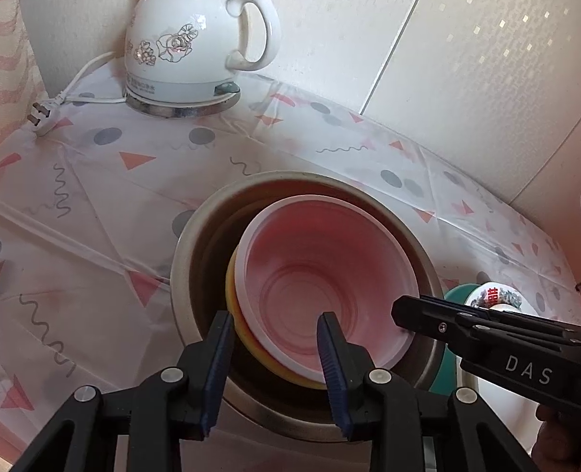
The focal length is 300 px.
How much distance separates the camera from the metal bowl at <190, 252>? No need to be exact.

0.15 metres

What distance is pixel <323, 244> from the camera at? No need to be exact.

0.20 metres

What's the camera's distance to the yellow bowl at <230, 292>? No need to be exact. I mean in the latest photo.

0.14 metres

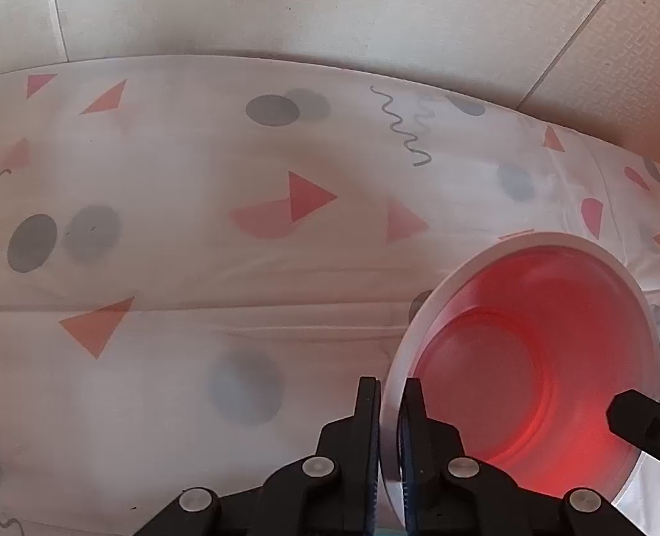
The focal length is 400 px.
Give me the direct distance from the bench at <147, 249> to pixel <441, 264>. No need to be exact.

0.14 metres

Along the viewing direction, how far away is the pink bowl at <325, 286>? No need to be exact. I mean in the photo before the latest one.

0.21 metres

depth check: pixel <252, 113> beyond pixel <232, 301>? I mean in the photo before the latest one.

Yes

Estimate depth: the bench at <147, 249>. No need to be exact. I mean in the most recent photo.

0.16 metres

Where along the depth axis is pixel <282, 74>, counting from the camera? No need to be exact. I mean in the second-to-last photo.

0.41 metres

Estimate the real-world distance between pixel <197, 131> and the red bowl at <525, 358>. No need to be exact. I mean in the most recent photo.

0.20 metres

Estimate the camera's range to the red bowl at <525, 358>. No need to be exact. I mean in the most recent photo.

0.15 metres

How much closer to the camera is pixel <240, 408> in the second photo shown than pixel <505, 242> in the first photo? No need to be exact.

0.23 metres

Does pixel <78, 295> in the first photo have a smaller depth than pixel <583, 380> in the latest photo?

No

